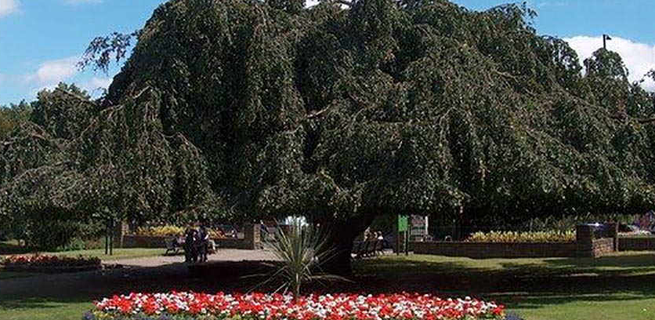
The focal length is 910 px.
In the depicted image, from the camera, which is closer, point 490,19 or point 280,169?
point 280,169

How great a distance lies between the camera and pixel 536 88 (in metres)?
20.4

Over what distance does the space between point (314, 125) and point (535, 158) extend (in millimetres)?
4624

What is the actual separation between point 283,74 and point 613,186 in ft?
22.0

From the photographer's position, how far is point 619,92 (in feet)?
71.2

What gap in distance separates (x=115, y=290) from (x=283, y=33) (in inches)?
262

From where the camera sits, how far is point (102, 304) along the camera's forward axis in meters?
14.3

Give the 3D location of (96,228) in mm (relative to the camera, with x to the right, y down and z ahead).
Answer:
(-11306, 3358, 44871)

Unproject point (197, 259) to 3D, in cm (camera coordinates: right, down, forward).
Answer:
(-440, 335, 3089)

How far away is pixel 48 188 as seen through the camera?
1704 centimetres

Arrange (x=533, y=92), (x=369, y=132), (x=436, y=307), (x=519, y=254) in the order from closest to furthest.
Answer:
(x=436, y=307), (x=369, y=132), (x=533, y=92), (x=519, y=254)

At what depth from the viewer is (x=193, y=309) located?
1362 centimetres

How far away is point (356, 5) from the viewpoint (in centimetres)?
1973

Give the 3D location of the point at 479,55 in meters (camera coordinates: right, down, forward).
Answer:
(3.18, -2.18, 18.96)

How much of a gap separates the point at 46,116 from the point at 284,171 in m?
6.55

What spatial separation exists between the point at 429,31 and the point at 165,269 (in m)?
12.5

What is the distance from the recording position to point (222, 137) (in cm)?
1898

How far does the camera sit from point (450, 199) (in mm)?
15918

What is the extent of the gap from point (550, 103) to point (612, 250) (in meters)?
18.4

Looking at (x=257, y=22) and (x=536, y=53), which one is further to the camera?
(x=536, y=53)

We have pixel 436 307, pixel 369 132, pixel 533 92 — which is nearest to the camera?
pixel 436 307

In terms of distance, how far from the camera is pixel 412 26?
19966 millimetres

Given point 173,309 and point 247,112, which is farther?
point 247,112
